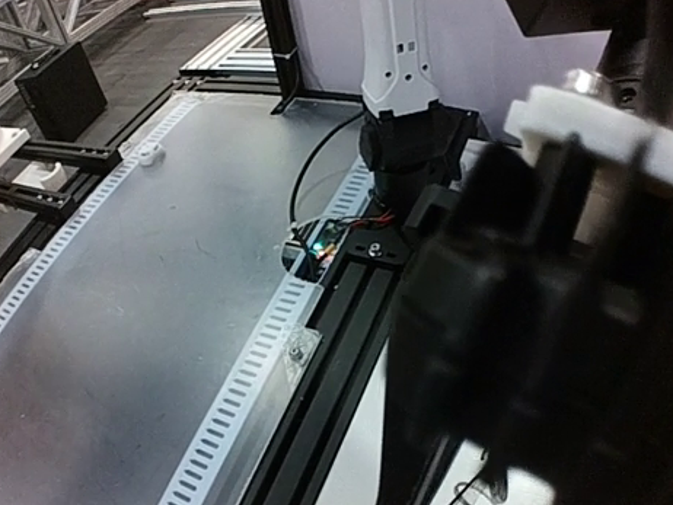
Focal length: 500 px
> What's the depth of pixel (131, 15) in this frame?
Pixel (131, 15) sits about 378.4 cm away.
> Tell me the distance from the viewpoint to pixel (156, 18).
122.0 cm.
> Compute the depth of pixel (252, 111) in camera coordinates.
Its depth is about 77.9 cm.
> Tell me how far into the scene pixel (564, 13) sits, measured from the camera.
Maybe 13.6 cm.
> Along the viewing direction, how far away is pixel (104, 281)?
Roughly 57.0 cm from the viewpoint.
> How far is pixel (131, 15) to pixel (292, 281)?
Roughly 425.1 cm in a straight line.
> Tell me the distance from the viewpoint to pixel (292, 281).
52.9 cm or so.
